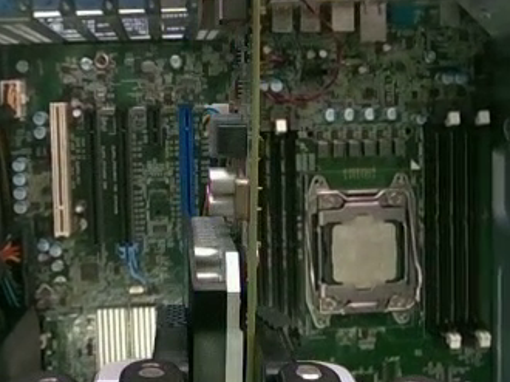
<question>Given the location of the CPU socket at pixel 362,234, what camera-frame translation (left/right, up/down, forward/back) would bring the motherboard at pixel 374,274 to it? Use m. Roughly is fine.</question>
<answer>0.01 metres to the left, 0.03 metres up, 0.00 metres back</answer>
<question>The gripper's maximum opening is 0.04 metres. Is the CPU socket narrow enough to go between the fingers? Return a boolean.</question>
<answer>False</answer>
